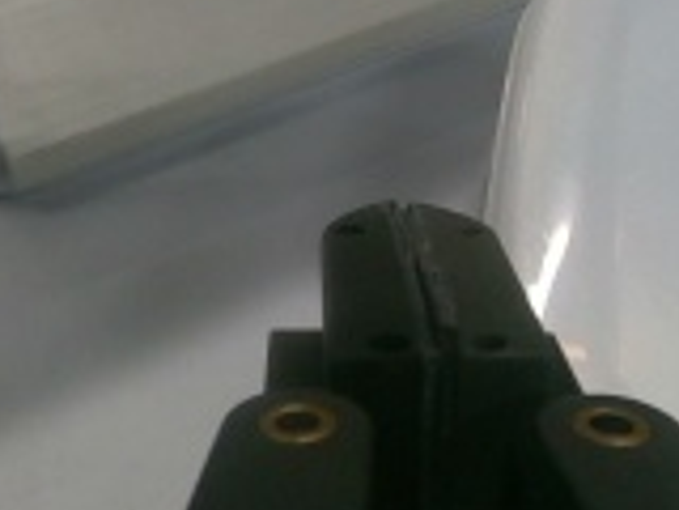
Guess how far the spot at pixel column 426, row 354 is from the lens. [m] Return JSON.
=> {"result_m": 0.086}
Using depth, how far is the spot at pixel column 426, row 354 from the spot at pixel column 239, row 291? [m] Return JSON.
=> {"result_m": 0.098}
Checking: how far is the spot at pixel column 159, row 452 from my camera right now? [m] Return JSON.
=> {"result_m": 0.159}
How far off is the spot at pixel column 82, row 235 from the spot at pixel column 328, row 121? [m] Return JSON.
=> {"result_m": 0.062}
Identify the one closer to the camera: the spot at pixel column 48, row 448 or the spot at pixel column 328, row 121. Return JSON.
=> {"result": "spot at pixel column 48, row 448"}
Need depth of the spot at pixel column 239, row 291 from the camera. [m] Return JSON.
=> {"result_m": 0.181}
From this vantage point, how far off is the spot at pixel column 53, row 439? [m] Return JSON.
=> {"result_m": 0.157}
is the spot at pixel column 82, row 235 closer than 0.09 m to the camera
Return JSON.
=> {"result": false}
